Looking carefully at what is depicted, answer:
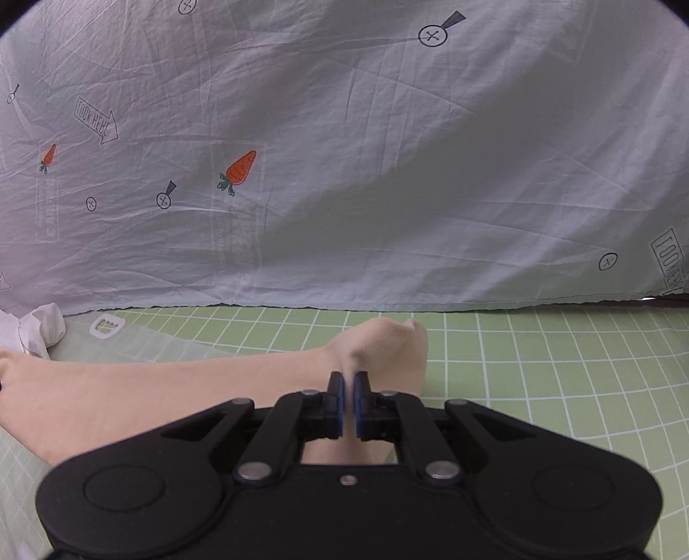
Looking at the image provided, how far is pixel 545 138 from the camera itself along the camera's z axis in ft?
0.804

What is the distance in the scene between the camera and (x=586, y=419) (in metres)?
0.217

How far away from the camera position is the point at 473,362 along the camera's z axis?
0.986 ft

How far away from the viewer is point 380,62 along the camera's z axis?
25.4 cm

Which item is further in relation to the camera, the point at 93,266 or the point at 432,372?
the point at 93,266

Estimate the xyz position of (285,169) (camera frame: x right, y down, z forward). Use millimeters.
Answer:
(-78, -150, 346)

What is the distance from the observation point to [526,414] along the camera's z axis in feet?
0.786

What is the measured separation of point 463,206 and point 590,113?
0.180 meters

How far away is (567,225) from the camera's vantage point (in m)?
0.275

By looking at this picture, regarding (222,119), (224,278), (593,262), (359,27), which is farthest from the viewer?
(224,278)

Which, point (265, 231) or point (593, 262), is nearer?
point (593, 262)

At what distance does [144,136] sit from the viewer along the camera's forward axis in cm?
34.7

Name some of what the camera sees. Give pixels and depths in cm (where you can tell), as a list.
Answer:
- mat (538,358): 29.0 cm
- peach cloth (172,388)

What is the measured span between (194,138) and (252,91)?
0.347ft

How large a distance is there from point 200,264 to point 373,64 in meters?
0.363

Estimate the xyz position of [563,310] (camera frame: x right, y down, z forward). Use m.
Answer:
(0.267, 0.015, 0.343)

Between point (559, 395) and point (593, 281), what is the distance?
143mm

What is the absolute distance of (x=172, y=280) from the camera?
467 millimetres
